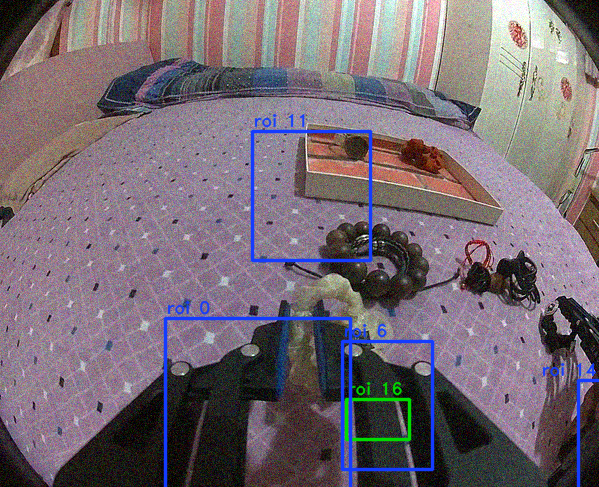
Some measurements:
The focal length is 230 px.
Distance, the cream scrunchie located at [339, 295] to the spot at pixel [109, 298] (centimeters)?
18.9 centimeters
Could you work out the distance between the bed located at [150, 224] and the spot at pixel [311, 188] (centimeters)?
19.4 centimeters
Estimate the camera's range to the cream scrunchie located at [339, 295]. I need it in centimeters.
12.2 centimeters
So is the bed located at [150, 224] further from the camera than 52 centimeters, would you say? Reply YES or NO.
NO
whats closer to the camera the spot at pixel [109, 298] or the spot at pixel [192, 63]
the spot at pixel [109, 298]
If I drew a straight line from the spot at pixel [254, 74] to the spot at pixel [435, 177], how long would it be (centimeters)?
98.3 centimeters
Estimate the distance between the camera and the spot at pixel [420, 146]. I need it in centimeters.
37.8 centimeters
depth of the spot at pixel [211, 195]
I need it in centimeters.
26.8 centimeters
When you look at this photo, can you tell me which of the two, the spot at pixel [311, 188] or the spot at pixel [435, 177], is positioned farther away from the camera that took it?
the spot at pixel [435, 177]
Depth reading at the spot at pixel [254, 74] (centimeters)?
87.9 centimeters
